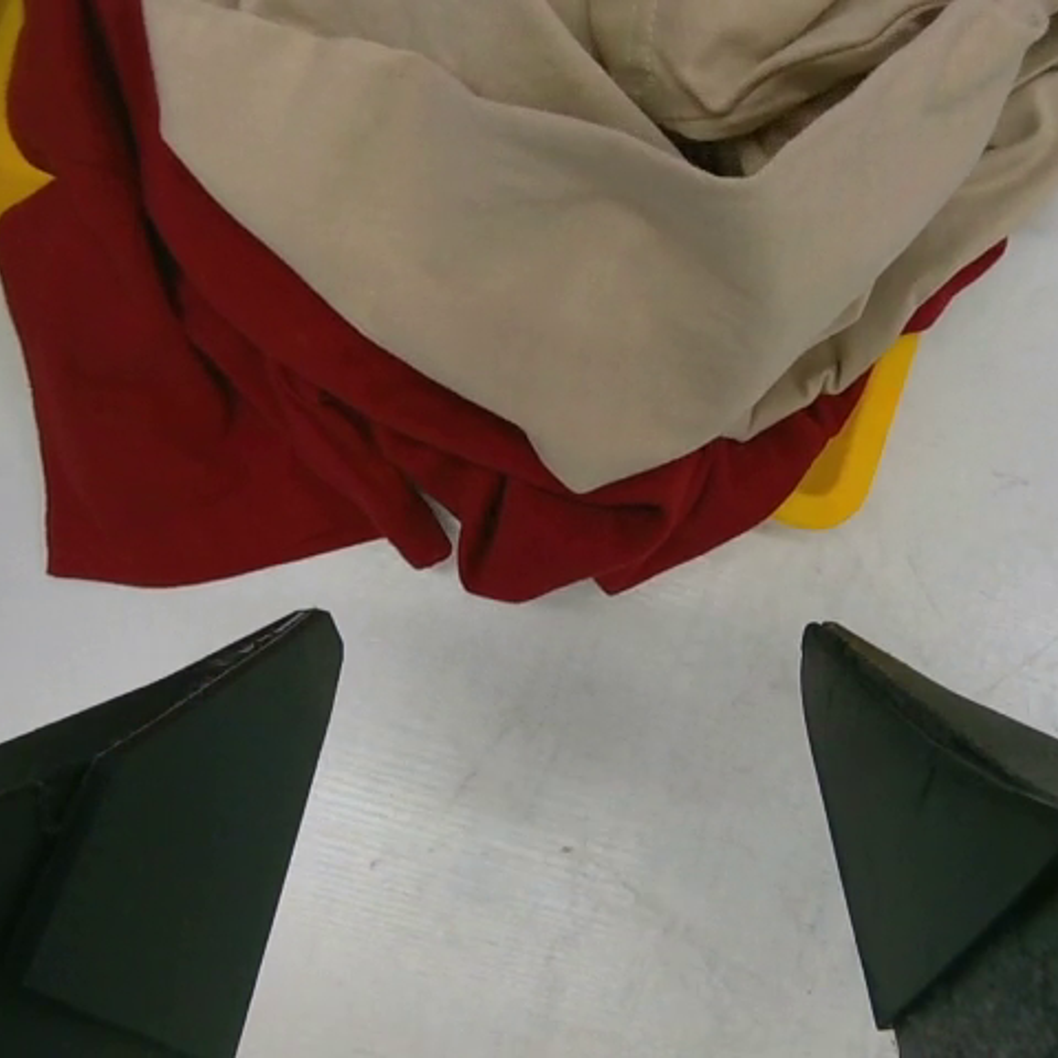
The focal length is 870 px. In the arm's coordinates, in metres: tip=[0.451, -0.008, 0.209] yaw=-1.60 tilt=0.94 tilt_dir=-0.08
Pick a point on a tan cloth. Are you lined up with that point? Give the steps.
Tan cloth: at (459, 166)
Going straight down, the gripper lands at: (553, 608)
Gap right in the image ≈ -0.023 m
Gap up in the image ≈ 0.100 m
Image right, in the arm's axes = (cos(yaw), sin(yaw)) = (cos(-1.60), sin(-1.60)) = (-0.029, -1.000)
Image up, in the arm's axes = (-sin(yaw), cos(yaw)) = (1.000, -0.029)
Move = gap right × image right + gap up × image up = -0.023 × (-0.029, -1.000) + 0.100 × (1.000, -0.029) = (0.101, 0.020) m
Target = tip + move = (0.451, -0.008) + (0.101, 0.020) = (0.552, 0.012) m
Length of the move = √(0.101² + 0.020²) = 0.103 m
Lined up (within 0.02 m)? 0.103 ≥ 0.02, so no
